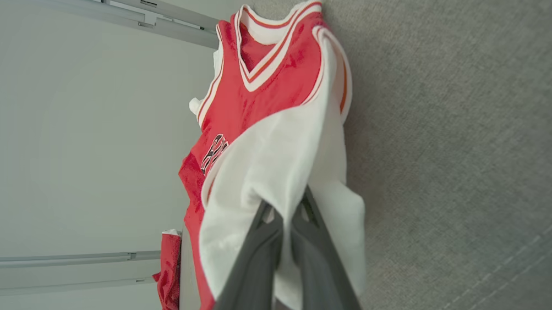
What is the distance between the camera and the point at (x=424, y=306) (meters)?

0.133

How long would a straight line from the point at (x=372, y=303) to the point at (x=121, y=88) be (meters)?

0.818

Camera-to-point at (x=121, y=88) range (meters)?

0.754

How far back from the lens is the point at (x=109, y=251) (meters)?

1.152

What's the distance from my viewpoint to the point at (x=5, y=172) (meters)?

0.791

